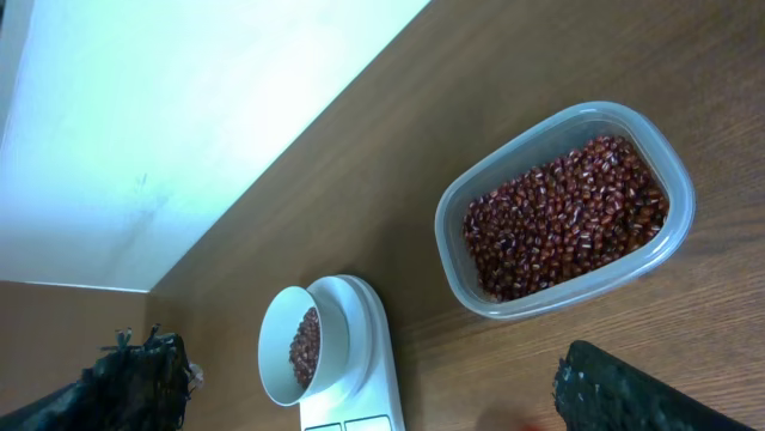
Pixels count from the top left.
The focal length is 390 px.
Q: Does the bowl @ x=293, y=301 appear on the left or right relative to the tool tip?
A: left
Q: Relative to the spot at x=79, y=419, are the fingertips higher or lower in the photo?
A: higher
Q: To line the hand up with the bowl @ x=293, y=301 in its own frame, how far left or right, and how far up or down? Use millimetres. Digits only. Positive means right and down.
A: [-101, 206]
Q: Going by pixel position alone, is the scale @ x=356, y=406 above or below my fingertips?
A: below
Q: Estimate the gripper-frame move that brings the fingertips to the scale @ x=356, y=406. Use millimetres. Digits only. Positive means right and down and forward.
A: [-25, 278, 212]
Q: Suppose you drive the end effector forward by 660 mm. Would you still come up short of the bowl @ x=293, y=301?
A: nope
